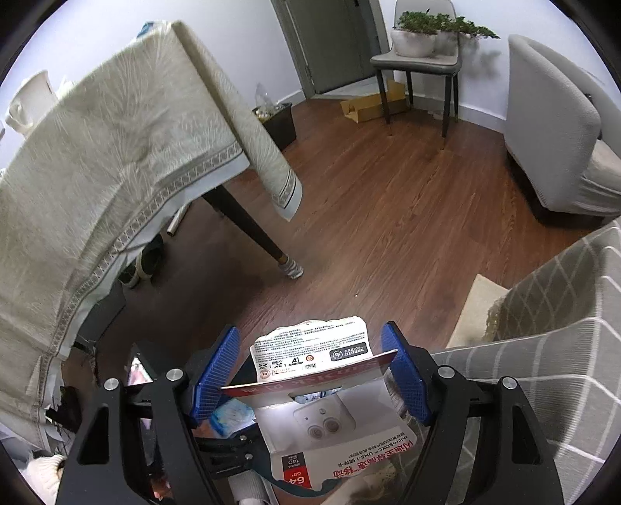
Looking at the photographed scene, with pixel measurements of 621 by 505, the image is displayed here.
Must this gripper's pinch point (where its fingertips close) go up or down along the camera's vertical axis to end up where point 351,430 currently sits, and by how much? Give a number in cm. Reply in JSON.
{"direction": "down", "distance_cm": 5.4}

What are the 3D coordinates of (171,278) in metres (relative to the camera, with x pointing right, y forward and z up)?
(-0.610, 0.915, -0.070)

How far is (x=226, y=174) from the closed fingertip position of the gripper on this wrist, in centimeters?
29.7

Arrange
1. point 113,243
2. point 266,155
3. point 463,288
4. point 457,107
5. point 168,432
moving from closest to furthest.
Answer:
point 168,432, point 113,243, point 266,155, point 463,288, point 457,107

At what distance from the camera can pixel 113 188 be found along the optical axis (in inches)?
9.27

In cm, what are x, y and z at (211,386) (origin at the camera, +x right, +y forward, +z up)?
(-3.8, 7.6, -4.7)

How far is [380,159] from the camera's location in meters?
0.986

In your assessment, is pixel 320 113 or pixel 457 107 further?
pixel 320 113

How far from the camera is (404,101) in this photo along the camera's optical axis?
3.824 ft

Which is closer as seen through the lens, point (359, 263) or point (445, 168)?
point (359, 263)

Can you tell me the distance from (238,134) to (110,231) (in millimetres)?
247

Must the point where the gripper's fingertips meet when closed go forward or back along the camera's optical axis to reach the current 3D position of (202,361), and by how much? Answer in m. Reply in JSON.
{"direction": "back", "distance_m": 0.048}

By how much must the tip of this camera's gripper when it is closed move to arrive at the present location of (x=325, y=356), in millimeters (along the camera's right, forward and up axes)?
(8, 5, -20)

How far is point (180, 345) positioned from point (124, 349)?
0.395m

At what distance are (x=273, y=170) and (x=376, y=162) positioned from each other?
0.750 meters

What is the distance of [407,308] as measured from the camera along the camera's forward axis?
59.5 centimetres

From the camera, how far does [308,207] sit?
3.000 ft

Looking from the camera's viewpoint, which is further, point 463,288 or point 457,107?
point 457,107

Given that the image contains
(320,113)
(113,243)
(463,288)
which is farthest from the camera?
(320,113)

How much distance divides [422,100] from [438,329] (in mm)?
1416

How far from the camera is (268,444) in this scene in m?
0.101

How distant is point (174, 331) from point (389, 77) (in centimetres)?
190.7

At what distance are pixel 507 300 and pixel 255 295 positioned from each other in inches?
26.82

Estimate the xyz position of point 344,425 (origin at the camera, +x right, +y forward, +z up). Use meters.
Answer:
(0.018, 0.105, -0.087)

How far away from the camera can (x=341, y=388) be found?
4.35 inches

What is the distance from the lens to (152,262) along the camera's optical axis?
965 mm

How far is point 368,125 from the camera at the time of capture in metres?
1.201
